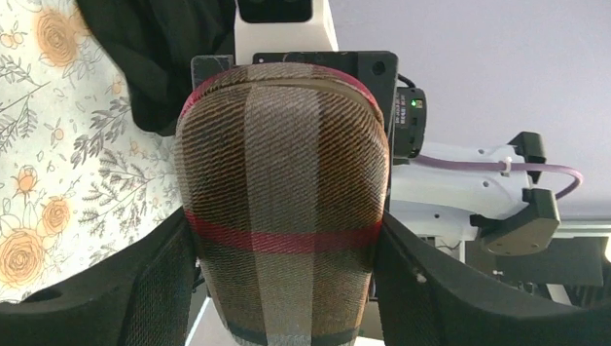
- Estimate the camera's range to the spot at (135, 188).
(1) 862 mm
(2) 604 mm
(3) 423 mm
(4) 296 mm
- 3
- Which has more distance from the camera: the spot at (271, 178) or the spot at (472, 150)?
(1) the spot at (472, 150)
(2) the spot at (271, 178)
- 1
- I'm trying to tell which is farther from the camera, the spot at (365, 155) or the spot at (420, 7).
(1) the spot at (365, 155)
(2) the spot at (420, 7)
- 2
- Now determine: the spot at (605, 159) or the spot at (264, 149), which is farther from the camera?
(1) the spot at (264, 149)
(2) the spot at (605, 159)
- 2
- Please compute the straight-line distance between the spot at (420, 7) and the spot at (365, 155).
(1) 1378 mm
(2) 638 mm
- 2
- In three-dimensional space, how far apart are the spot at (472, 150) and the spot at (264, 149)?
(1) 563 mm
(2) 344 mm
- 2
